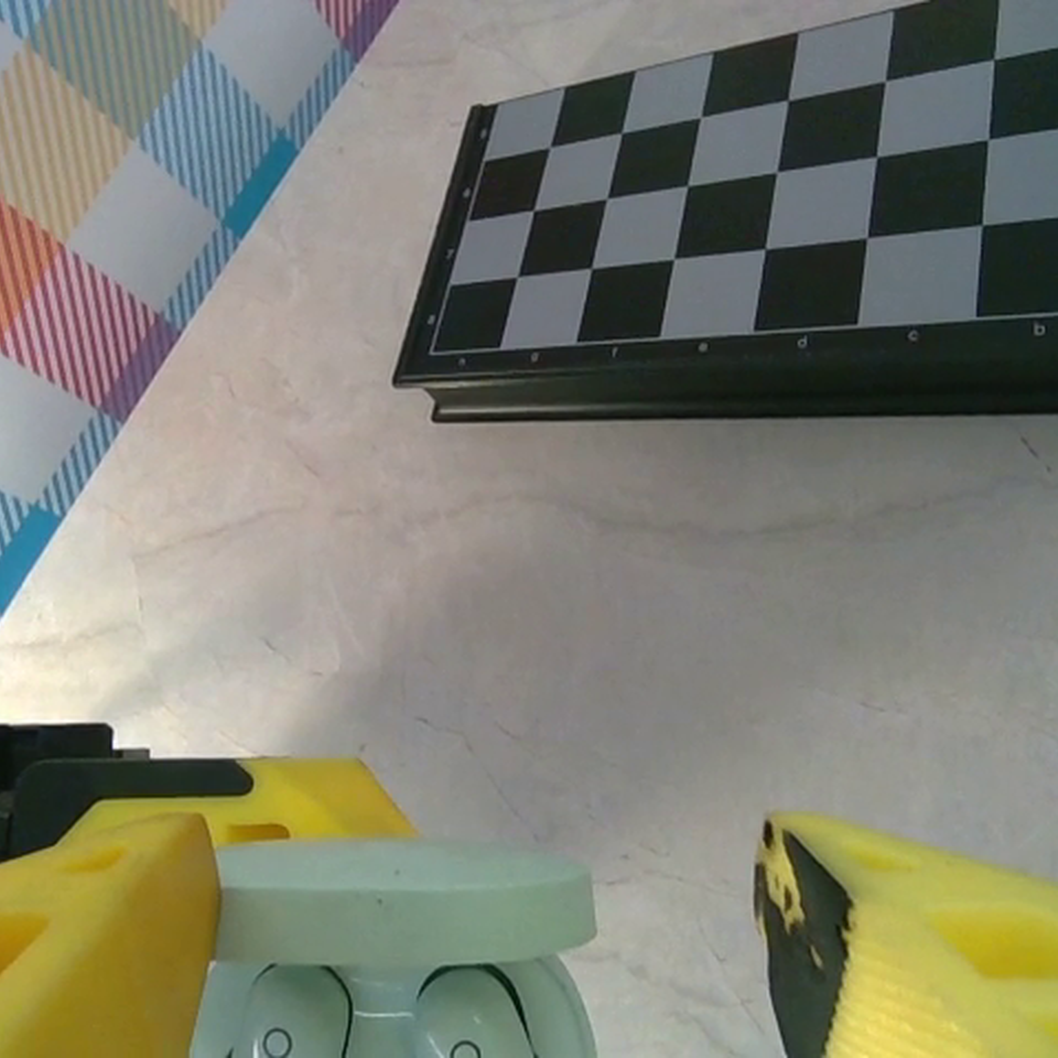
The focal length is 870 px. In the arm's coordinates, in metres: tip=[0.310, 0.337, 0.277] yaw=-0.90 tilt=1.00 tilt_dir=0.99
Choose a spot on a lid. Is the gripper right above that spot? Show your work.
Lid: pixel (404, 900)
Spot straight below the gripper: (503, 862)
Error right in the image ≈ -0.009 m
Error up in the image ≈ -0.005 m
Image right, in the arm's axes = (cos(yaw), sin(yaw)) = (cos(-0.90), sin(-0.90)) = (0.622, -0.783)
Image up, in the arm's axes = (-sin(yaw), cos(yaw)) = (0.783, 0.622)
Move = error right × image right + error up × image up = -0.009 × (0.622, -0.783) + (-0.005) × (0.783, 0.622) = (-0.010, 0.004) m
Target = tip + move = (0.310, 0.337) + (-0.010, 0.004) = (0.300, 0.341) m
Length of the move = √((-0.010)² + 0.004²) = 0.011 m
Lined up (within 0.02 m)? 0.011 < 0.02, so yes
